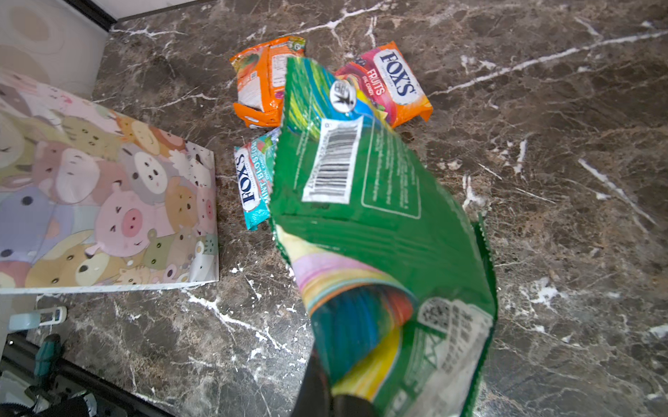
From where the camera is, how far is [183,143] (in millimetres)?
368

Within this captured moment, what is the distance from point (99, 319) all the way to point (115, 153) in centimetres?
38.4

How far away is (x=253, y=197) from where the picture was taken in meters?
0.349

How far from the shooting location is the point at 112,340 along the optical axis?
0.431 meters

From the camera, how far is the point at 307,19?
1.342 ft

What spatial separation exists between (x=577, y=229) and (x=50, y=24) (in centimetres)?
104.2

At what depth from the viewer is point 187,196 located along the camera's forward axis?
0.328m

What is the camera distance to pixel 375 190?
0.312 ft

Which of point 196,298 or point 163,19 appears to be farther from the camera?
point 163,19

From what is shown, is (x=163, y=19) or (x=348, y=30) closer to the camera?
(x=348, y=30)

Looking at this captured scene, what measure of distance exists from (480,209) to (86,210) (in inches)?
15.75

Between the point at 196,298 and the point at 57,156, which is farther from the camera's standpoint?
the point at 196,298

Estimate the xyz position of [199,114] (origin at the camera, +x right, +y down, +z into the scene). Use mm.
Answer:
(-256, -167, 451)

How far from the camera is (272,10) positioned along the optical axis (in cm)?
43.7

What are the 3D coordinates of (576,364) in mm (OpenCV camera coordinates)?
(241, 145, 240)

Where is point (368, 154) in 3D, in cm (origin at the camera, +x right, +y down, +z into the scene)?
(1.5, -2.2, 10.3)

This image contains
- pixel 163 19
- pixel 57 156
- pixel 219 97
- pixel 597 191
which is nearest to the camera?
pixel 57 156

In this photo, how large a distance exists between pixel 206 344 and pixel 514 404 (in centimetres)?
40.2

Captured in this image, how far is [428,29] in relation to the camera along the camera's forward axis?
0.341 metres

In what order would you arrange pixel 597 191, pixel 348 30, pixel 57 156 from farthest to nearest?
pixel 348 30
pixel 597 191
pixel 57 156

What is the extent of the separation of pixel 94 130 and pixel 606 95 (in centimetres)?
54.6

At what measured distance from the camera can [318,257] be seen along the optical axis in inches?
3.22

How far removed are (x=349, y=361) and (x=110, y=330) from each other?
57.6cm
